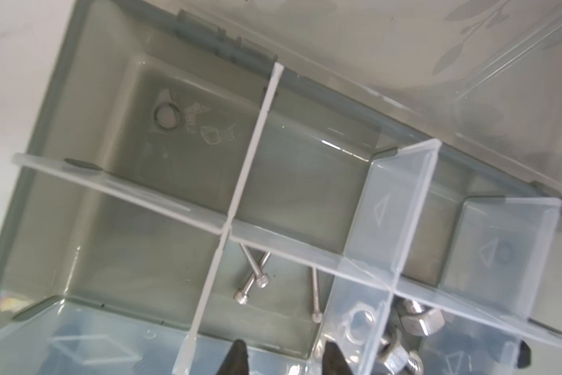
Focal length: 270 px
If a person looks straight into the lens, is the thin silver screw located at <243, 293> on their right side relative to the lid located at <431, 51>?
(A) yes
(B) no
A
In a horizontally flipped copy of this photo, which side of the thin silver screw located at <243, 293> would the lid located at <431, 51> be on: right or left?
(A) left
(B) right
A
